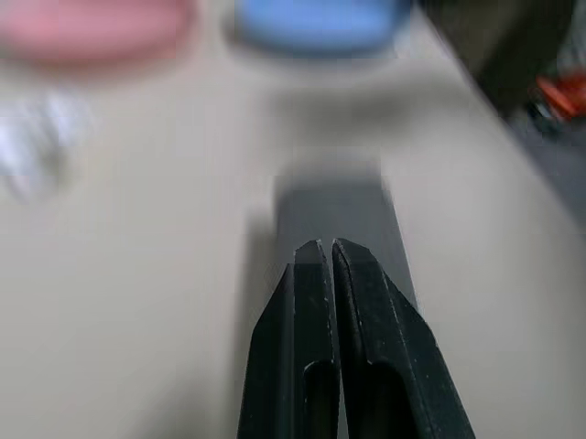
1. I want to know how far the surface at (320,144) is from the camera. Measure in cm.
23.8
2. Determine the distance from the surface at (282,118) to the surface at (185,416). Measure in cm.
20.0
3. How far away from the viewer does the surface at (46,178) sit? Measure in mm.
211
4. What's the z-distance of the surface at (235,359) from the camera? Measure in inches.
5.5
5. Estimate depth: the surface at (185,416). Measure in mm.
126
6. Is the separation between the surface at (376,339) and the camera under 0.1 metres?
Yes
